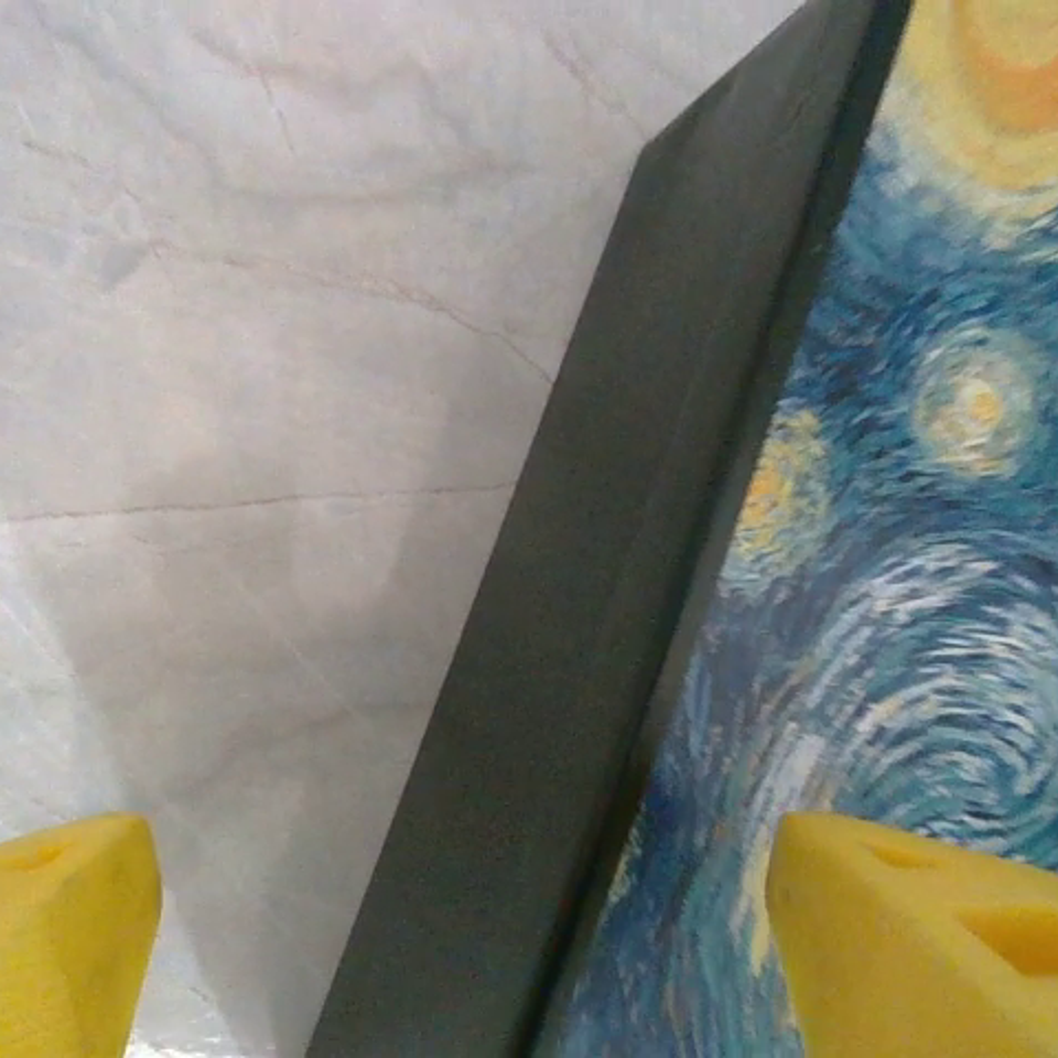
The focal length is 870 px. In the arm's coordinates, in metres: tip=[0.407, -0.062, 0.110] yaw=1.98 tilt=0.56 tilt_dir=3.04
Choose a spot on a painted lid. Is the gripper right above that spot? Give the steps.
Painted lid: at (955, 552)
Going straight down, the gripper lands at: (335, 716)
Offset right in the picture ≈ 0.067 m
Offset up in the picture ≈ 0.032 m
Picture right, in the arm's axes = (cos(yaw), sin(yaw)) = (cos(1.98), sin(1.98)) = (-0.398, 0.917)
Picture up, in the arm's axes = (-sin(yaw), cos(yaw)) = (-0.917, -0.398)
Move = offset right × picture right + offset up × picture up = 0.067 × (-0.398, 0.917) + 0.032 × (-0.917, -0.398) = (-0.056, 0.049) m
New position = tip + move = (0.407, -0.062) + (-0.056, 0.049) = (0.351, -0.013) m
Distance to move = √((-0.056)² + 0.049²) = 0.074 m
Lined up (within 0.02 m)? 0.074 ≥ 0.02, so no
